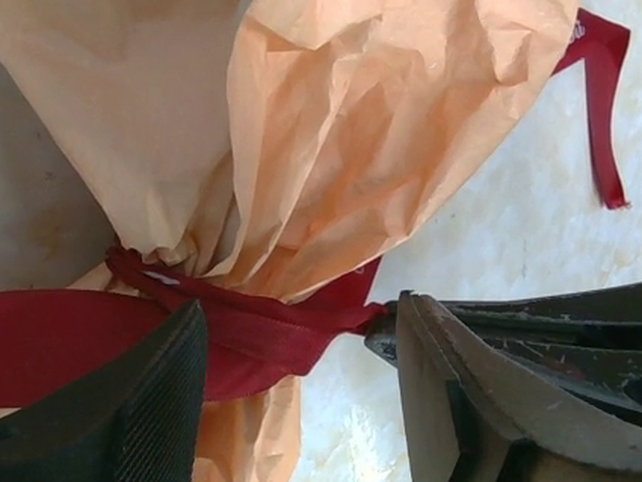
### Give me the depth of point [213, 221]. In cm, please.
approximately 15.6 cm

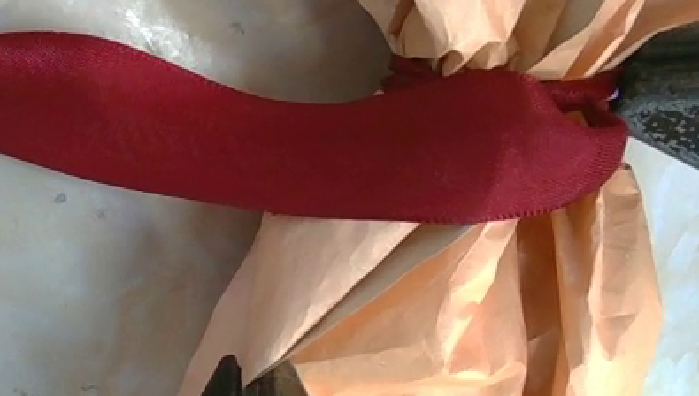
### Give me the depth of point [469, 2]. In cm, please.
approximately 12.5 cm

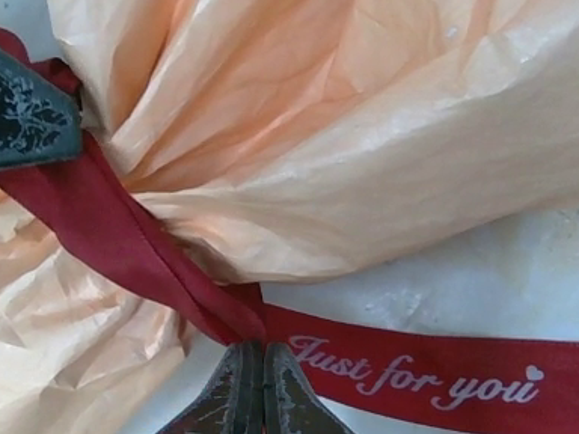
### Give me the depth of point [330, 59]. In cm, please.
approximately 14.9 cm

